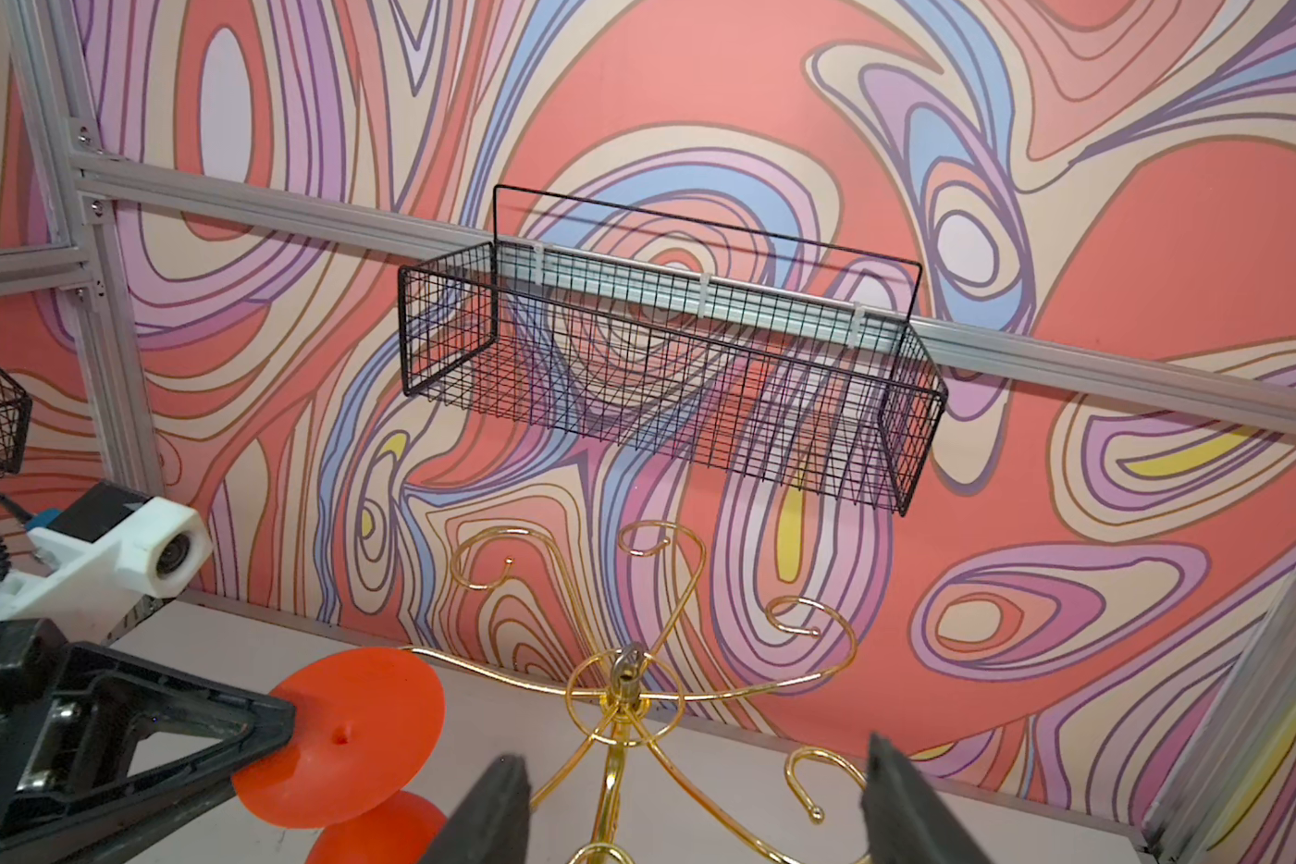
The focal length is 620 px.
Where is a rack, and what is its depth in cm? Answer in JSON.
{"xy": [756, 379], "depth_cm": 60.9}
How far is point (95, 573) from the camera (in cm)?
25.6
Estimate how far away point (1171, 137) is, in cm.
49.1
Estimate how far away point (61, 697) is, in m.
0.22
